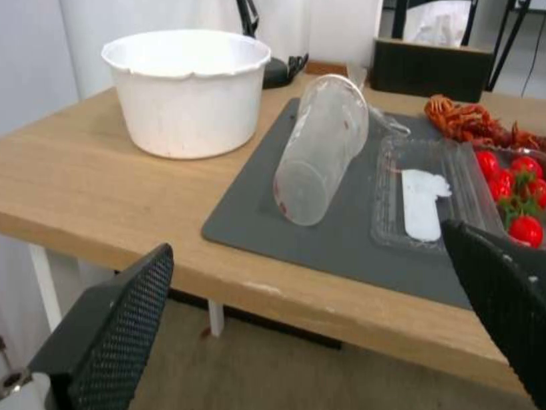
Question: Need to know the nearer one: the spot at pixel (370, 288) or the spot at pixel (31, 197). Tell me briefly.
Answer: Looks like the spot at pixel (370, 288).

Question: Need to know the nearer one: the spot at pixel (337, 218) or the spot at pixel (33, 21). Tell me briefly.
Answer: Looks like the spot at pixel (337, 218).

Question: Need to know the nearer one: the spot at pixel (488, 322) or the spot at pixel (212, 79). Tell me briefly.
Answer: Looks like the spot at pixel (488, 322).

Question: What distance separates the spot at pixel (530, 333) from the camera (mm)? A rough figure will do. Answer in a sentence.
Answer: The camera is 76 millimeters from the spot at pixel (530, 333).

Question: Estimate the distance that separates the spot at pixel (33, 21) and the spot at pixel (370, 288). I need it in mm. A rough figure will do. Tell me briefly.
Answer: Somewhere around 1040 millimeters.

